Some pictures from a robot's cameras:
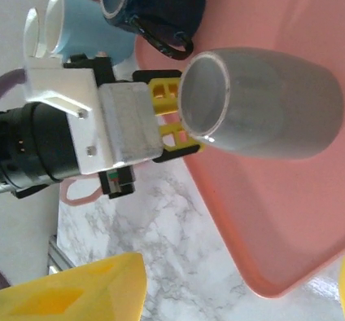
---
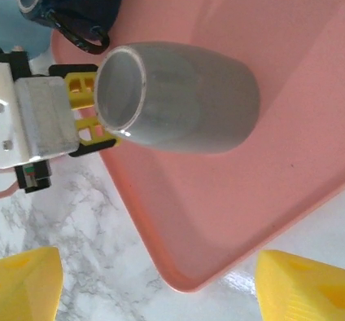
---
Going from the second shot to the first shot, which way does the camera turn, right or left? left
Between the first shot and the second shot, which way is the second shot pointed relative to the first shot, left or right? right
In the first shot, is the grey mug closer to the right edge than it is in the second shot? yes
